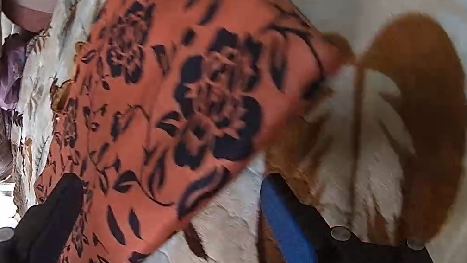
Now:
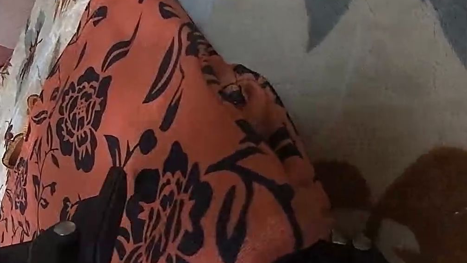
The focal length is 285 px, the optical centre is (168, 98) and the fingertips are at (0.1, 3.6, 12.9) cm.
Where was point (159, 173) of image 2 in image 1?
[202, 57]
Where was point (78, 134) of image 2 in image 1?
[127, 54]
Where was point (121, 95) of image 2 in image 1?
[164, 13]
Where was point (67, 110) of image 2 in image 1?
[116, 39]
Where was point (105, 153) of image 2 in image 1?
[153, 61]
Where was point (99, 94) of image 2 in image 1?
[145, 18]
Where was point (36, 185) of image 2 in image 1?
[86, 114]
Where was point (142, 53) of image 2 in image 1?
out of view
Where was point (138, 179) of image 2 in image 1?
[183, 69]
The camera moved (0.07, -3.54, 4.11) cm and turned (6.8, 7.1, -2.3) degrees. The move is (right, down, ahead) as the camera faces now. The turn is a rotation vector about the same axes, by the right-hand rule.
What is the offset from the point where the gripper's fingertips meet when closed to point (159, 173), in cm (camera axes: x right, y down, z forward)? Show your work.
Match in image 1: (202, 57)
Lens distortion: small
Corrected for the turn = (202, 57) rotated by (-6.8, -7.1, 2.3) degrees = (167, 92)
Parallax in y = 92 - 173 = -81 px
Pixels from centre = 92 - 98 = -6 px
Depth = (focal length * move down - pixels from centre * move ahead) / parallax = (285 * (-3.54) - (-6) * 4.11) / (-81) = (-1008.9 - (-24.66)) / (-81) = -984.24 / (-81) = 12.2 cm
Right of the camera = (x - centre x) * depth / focal length = (159 - 168) * 12.2 / 285 = -0.4 cm
Down from the camera = (y - centre y) * depth / focal length = (173 - 98) * 12.2 / 285 = 3.2 cm
Offset = (right, down, depth) - fingertips = (-0.4, 3.2, 12.2) - (0.1, 3.6, 12.9) = (-0.5, -0.4, -0.7) cm
Is that point where the fingertips would close? yes
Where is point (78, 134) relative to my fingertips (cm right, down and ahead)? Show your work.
Match in image 1: (127, 54)
Lens distortion: small
Corrected for the turn = (127, 54) rotated by (-6.8, -7.1, 2.3) degrees = (92, 85)
Parallax in y = 85 - 134 = -49 px
Pixels from centre = 85 - 98 = -13 px
Depth = (focal length * move down - pixels from centre * move ahead) / parallax = (285 * (-3.54) - (-13) * 4.11) / (-49) = (-1008.9 - (-53.43)) / (-49) = -955.47 / (-49) = 19.5 cm
Right of the camera ~ -6.4 cm
Down from the camera ~ 2.6 cm
Offset = (right, down, depth) - fingertips = (-6.4, 2.6, 19.5) - (0.1, 3.6, 12.9) = (-6.5, -1.0, 6.6) cm
Is that point where the fingertips would close? no
